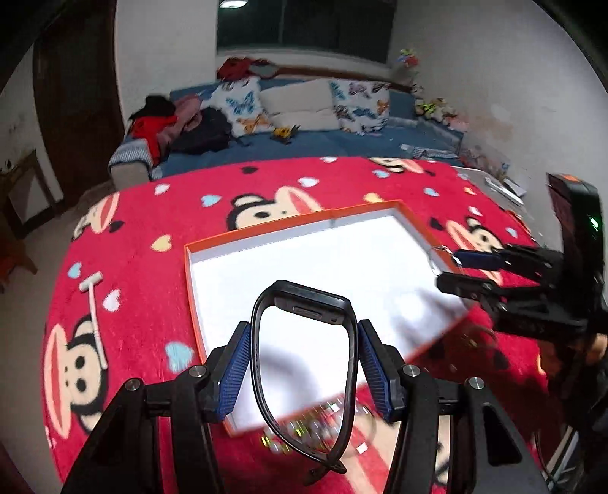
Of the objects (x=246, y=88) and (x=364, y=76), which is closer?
(x=246, y=88)

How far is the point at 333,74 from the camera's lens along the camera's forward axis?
187.8 cm

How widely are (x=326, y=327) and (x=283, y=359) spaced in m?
0.060

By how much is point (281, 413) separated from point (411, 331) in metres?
0.179

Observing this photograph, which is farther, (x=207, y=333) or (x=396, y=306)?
(x=396, y=306)

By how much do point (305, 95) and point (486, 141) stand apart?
1743mm

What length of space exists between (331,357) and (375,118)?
2313 millimetres

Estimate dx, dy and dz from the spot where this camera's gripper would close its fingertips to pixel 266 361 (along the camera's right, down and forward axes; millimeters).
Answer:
(-39, 65, 92)

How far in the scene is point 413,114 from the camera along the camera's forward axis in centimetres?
205.4

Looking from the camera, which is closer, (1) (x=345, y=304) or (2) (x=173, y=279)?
(1) (x=345, y=304)

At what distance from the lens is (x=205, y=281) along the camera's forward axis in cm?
27.6

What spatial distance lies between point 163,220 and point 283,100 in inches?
68.32

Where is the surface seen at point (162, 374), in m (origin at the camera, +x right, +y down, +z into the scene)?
(-0.153, 0.120, 0.196)

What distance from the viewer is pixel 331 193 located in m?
0.426

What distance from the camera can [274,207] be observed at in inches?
15.09

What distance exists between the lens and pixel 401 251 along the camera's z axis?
34.2 centimetres

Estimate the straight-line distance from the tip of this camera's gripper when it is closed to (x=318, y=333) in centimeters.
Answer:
12.6

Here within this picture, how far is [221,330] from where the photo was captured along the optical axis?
23.8 cm

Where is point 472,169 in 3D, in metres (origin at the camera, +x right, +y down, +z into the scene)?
(0.670, -0.374, 0.697)

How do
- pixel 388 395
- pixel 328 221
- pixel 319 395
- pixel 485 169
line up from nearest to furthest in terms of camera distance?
1. pixel 388 395
2. pixel 319 395
3. pixel 328 221
4. pixel 485 169

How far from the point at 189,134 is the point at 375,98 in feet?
5.580

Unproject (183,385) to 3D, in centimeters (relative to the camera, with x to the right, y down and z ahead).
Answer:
(-4.2, 4.2, 6.5)

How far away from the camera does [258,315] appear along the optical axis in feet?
0.426

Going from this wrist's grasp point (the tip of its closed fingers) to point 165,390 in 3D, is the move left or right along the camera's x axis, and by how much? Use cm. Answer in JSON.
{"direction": "left", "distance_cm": 5.0}

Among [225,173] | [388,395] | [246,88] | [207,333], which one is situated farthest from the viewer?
[246,88]

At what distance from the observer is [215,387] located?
6.9 cm

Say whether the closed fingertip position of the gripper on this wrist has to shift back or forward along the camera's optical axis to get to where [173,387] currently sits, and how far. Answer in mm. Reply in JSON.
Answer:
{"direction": "back", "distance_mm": 67}
